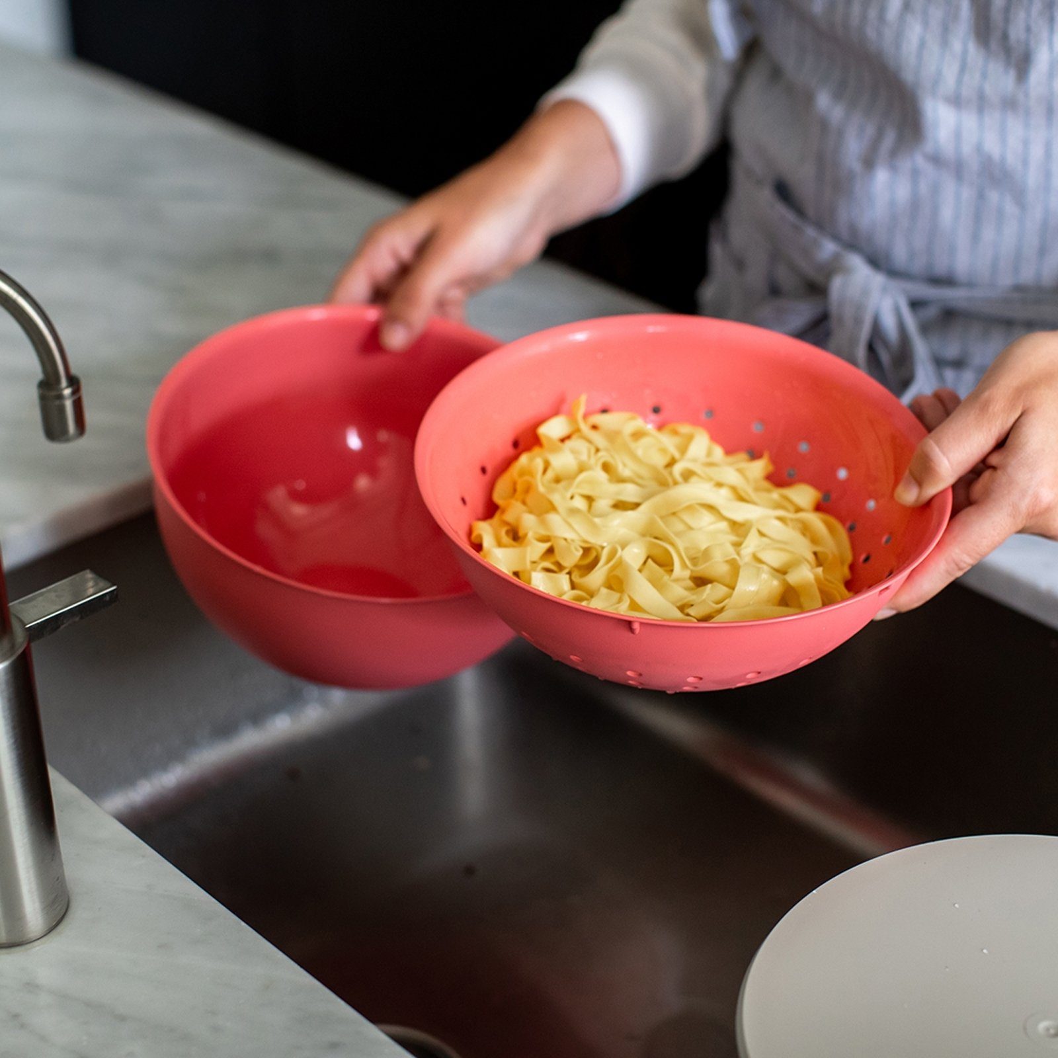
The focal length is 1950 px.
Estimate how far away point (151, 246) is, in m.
1.23
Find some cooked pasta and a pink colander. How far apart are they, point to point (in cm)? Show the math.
Cooked pasta: at (661, 524), depth ≈ 83.6 cm
Pink colander: at (736, 412), depth ≈ 90.6 cm
Difference in the image plane ≈ 6.5 cm
Depth difference = 90.6 − 83.6 = 7.0 cm
Distance = √(difference in the image plane² + depth difference²) = √(6.5² + 7.0²) = 9.6 cm
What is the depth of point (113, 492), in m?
0.98
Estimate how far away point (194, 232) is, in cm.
125.5
